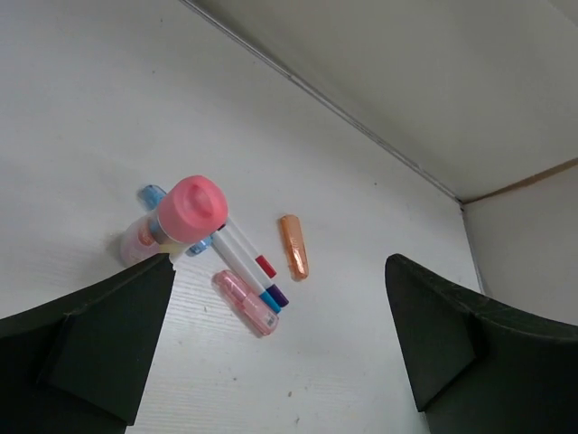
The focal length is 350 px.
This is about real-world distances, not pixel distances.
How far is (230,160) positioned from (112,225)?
175 millimetres

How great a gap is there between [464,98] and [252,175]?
1.527 ft

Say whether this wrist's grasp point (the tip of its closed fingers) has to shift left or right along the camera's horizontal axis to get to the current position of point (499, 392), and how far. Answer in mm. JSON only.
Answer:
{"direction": "right", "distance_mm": 47}

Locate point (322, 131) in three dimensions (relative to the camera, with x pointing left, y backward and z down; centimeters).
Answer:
(-5.5, -61.8, -15.8)

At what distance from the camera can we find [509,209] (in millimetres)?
923

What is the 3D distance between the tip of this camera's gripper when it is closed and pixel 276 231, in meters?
0.307

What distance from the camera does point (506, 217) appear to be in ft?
3.029

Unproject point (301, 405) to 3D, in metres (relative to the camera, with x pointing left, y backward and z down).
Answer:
(-0.011, -0.382, 0.199)

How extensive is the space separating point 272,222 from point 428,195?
50.0cm

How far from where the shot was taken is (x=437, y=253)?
2.415 feet

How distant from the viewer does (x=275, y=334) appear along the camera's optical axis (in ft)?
1.296

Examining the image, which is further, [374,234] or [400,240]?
[400,240]

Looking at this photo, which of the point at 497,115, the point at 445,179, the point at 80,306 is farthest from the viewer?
the point at 445,179

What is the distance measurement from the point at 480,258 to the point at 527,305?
165mm

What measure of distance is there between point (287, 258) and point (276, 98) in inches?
10.64

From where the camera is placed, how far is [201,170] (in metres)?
0.413

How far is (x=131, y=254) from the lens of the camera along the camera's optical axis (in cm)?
29.6

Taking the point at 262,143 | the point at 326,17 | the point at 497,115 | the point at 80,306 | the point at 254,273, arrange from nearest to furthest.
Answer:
the point at 80,306 < the point at 254,273 < the point at 262,143 < the point at 326,17 < the point at 497,115

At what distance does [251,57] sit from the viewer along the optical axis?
0.562 m

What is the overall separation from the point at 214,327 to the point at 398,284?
261mm

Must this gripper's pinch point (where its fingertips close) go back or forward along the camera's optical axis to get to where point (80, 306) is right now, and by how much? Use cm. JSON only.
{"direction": "back", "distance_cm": 6.0}

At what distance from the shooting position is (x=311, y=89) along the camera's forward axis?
645 millimetres

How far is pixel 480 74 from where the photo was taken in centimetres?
61.6

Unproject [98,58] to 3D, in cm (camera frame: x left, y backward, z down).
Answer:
(20.9, -37.9, -17.7)

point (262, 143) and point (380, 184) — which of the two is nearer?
point (262, 143)

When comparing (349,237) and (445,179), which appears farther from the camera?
(445,179)

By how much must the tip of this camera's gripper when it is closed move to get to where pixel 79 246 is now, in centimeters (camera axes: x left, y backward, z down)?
(17.5, -14.8, 0.4)
